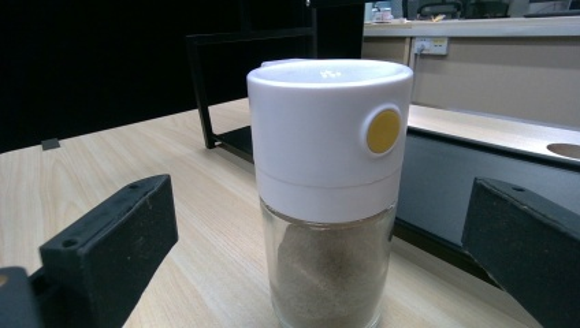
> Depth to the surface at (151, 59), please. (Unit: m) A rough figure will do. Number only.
1.15
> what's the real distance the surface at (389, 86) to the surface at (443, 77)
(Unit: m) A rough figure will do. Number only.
1.66
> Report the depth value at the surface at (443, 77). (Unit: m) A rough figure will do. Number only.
1.50
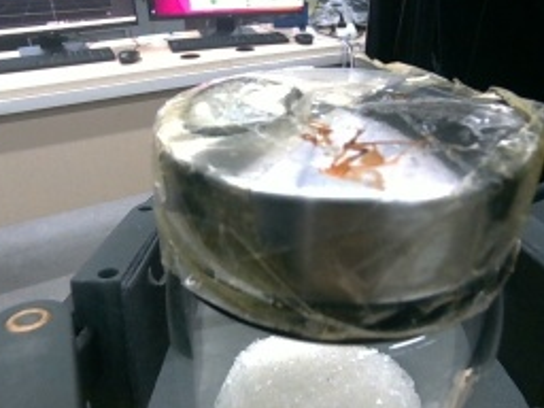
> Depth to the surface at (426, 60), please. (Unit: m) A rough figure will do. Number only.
1.15
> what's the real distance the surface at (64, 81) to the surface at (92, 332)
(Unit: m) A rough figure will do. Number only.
1.44
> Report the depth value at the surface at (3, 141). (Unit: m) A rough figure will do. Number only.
1.28
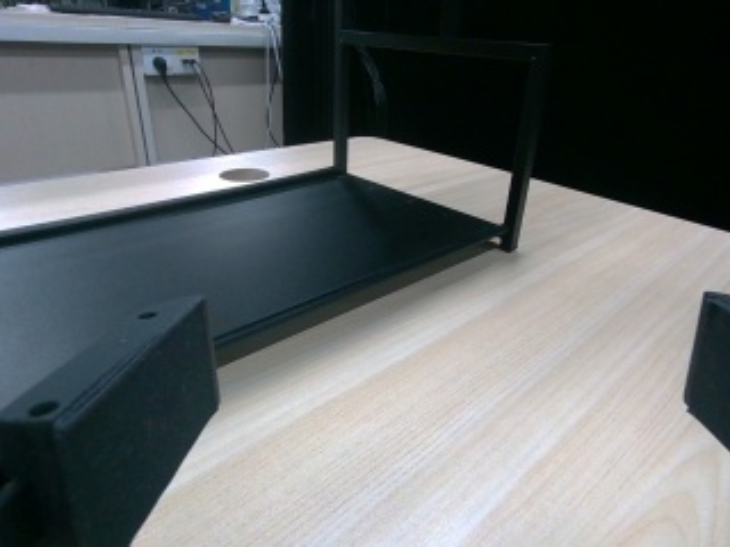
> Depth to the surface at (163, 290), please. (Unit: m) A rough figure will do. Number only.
0.28
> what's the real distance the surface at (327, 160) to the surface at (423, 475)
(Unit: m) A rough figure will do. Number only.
0.45
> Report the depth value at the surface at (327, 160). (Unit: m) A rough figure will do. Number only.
0.58
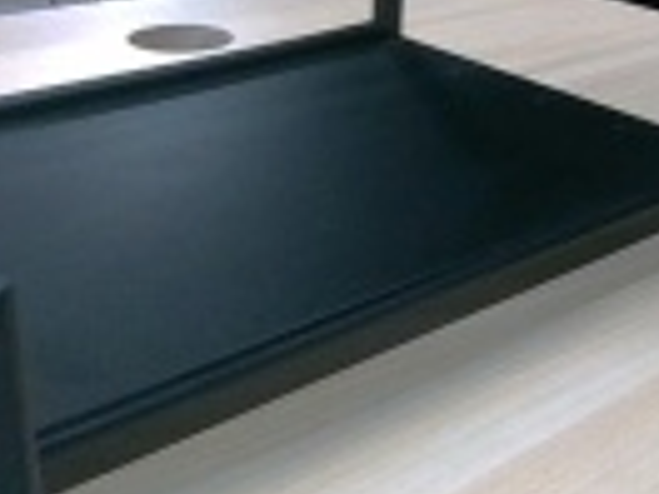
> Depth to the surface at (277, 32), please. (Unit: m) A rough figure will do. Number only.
0.53
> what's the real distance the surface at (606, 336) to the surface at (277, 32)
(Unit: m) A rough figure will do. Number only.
0.30
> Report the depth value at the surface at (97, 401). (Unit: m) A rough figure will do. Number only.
0.24
